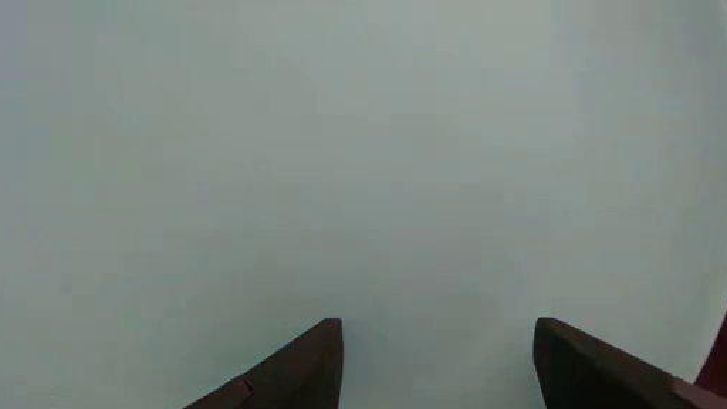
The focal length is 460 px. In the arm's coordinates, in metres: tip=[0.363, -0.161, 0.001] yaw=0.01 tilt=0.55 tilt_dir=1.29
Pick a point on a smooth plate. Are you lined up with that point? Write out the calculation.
Smooth plate: at (433, 169)
Going straight down, the gripper lands at: (427, 335)
Gap right in the picture ~ 0.001 m
Gap up in the picture ~ 0.043 m
Picture right, in the arm's axes = (cos(yaw), sin(yaw)) = (cos(0.01), sin(0.01)) = (1.000, 0.010)
Picture up, in the arm's axes = (-sin(yaw), cos(yaw)) = (-0.010, 1.000)
Move = gap right * picture right + gap up * picture up = 0.001 * (1.000, 0.010) + 0.043 * (-0.010, 1.000) = (0.001, 0.043) m
Goal = tip + move = (0.363, -0.161) + (0.001, 0.043) = (0.364, -0.118) m
Distance to move = sqrt(0.001**2 + 0.043**2) = 0.043 m
Lined up (within 0.02 m)? 0.043 >= 0.02, so no
